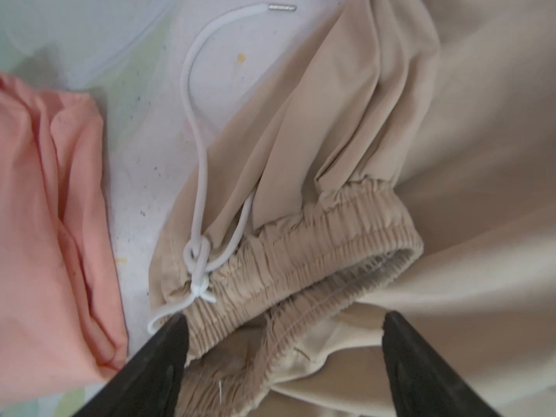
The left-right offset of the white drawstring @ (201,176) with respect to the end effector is 5.5 centimeters left.
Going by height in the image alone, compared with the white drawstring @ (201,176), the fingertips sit lower.
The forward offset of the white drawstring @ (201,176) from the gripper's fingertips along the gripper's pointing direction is 9.5 centimeters.
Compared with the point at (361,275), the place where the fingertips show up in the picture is lower.
